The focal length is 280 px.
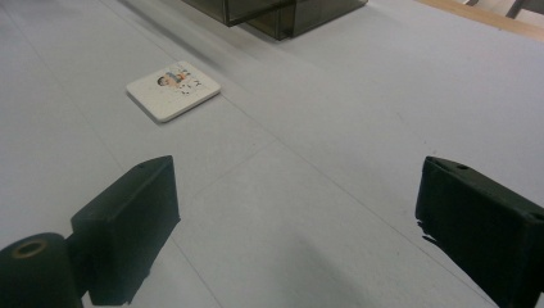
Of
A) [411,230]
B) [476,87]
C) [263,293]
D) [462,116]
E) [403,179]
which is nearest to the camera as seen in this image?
[263,293]

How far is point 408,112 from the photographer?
220 millimetres

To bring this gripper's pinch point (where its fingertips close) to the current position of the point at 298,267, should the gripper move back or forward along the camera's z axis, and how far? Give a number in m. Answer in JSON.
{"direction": "forward", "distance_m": 0.030}

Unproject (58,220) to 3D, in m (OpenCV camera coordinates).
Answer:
(-0.120, 0.038, 0.156)

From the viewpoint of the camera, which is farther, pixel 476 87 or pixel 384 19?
pixel 384 19

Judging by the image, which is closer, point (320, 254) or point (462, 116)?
point (320, 254)

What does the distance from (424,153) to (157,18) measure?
0.31m

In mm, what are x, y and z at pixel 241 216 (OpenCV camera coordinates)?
(-17, 36, 160)

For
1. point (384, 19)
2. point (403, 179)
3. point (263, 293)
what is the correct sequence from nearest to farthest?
point (263, 293) → point (403, 179) → point (384, 19)

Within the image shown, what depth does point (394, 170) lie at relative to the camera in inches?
7.23

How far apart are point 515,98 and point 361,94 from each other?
0.13 metres

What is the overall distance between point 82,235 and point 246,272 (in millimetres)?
94

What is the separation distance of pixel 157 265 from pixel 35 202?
0.289 feet

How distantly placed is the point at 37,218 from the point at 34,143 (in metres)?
0.07

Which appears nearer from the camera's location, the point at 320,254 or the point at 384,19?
the point at 320,254

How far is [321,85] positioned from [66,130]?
200 millimetres

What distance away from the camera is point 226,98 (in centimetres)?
22.5

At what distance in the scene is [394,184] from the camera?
17.6 cm

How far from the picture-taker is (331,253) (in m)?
0.15

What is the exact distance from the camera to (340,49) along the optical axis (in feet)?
0.91

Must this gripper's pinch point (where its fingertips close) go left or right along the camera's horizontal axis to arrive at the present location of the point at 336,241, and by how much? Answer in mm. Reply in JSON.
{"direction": "right", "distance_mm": 27}

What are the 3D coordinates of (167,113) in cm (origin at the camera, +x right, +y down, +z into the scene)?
(-7.6, -2.9, 20.3)

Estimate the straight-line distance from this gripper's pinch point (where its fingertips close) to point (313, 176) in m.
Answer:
0.07

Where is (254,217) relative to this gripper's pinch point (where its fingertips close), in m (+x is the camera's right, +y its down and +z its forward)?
(-0.018, 0.030, 0.047)

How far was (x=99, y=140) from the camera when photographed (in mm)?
194

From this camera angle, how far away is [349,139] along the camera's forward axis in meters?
0.20

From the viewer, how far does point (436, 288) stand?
5.39 inches
